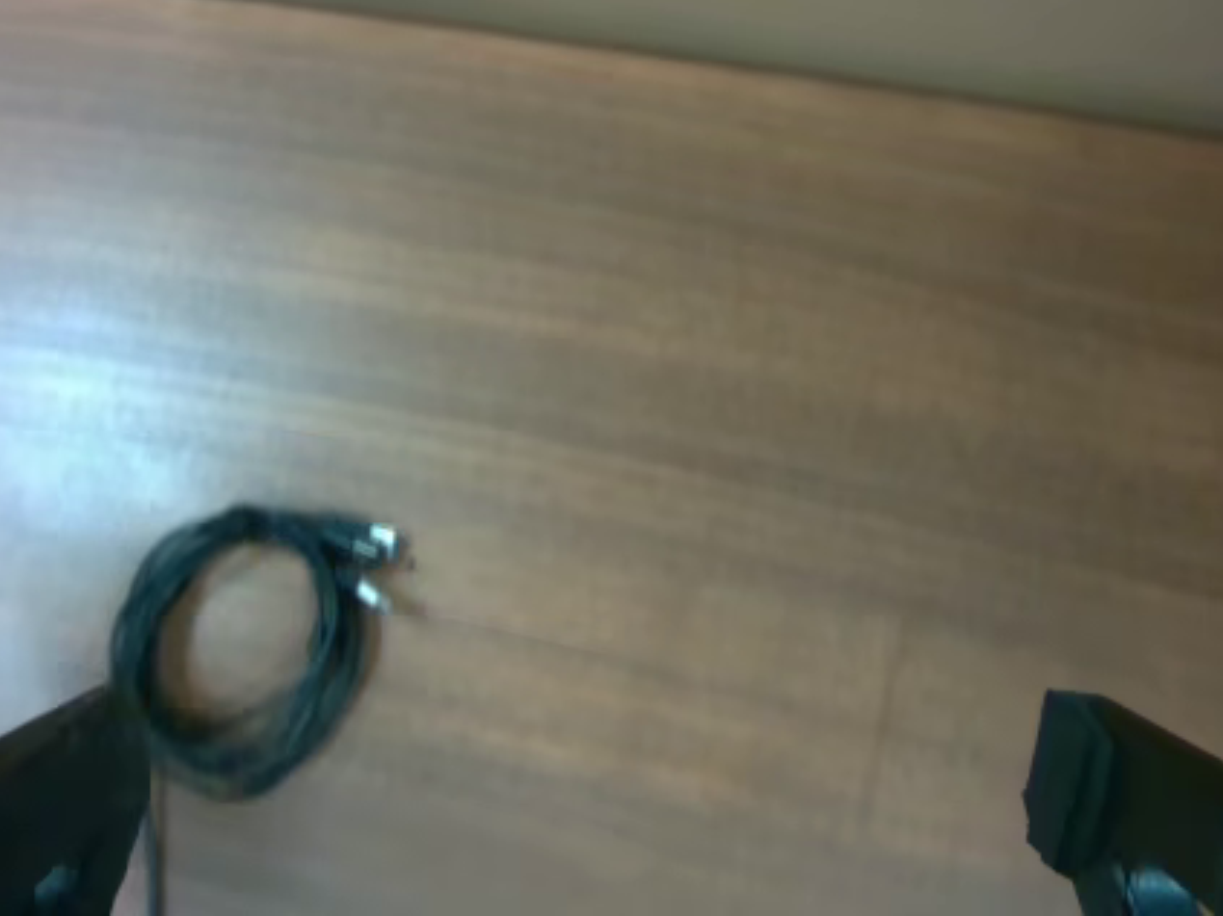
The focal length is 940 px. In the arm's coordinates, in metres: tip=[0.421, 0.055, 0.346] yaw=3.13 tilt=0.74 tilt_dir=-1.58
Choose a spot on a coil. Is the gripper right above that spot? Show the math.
Coil: pixel (339, 671)
Spot straight below the gripper: (609, 706)
Offset right in the image: about -0.126 m
Offset up in the image: about 0.015 m
Image right, in the arm's axes = (cos(yaw), sin(yaw)) = (cos(3.13), sin(3.13)) = (-1.000, 0.012)
Image up, in the arm's axes = (-sin(yaw), cos(yaw)) = (-0.012, -1.000)
Move = offset right * image right + offset up * image up = -0.126 * (-1.000, 0.012) + 0.015 * (-0.012, -1.000) = (0.126, -0.017) m
Target = tip + move = (0.421, 0.055) + (0.126, -0.017) = (0.547, 0.038) m
Length of the move = sqrt(0.126^2 + (-0.017)^2) = 0.127 m
Lined up (within 0.02 m)? 0.127 >= 0.02, so no
